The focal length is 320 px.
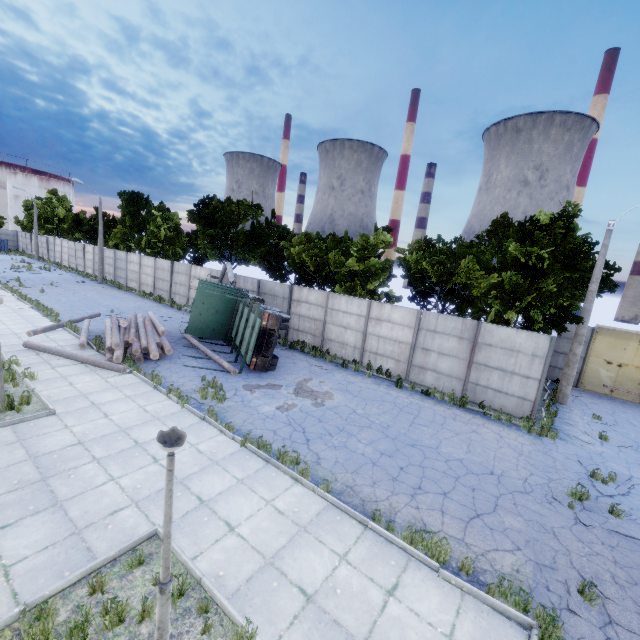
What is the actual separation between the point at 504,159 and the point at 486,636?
94994 millimetres

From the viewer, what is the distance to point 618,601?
6.00 metres

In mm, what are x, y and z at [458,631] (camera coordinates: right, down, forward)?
(2225, 5004, 5141)

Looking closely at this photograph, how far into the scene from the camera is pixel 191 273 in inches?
1075

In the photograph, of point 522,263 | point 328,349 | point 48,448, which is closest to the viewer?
point 48,448

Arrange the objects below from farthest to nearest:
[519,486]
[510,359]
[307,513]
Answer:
[510,359]
[519,486]
[307,513]

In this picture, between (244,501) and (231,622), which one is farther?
(244,501)

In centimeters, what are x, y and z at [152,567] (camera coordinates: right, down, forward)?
(-289, 427, 552)

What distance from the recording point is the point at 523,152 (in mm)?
74750

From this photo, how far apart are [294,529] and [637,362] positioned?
21.2 metres

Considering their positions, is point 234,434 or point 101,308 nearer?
point 234,434

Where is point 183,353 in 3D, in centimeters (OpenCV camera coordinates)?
(-696, 171, 1631)

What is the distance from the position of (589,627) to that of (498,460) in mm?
4974

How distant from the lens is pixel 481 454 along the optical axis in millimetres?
10477

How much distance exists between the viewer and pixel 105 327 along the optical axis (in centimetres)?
1734

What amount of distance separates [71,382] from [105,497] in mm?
6821

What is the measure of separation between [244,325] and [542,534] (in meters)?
13.0

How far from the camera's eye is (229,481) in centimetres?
779

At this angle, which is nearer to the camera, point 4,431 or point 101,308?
point 4,431

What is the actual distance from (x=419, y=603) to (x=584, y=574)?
3.80m

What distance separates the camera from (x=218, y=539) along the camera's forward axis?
6207 millimetres

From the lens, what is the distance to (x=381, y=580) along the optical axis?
5816mm

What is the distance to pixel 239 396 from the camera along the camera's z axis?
12359mm
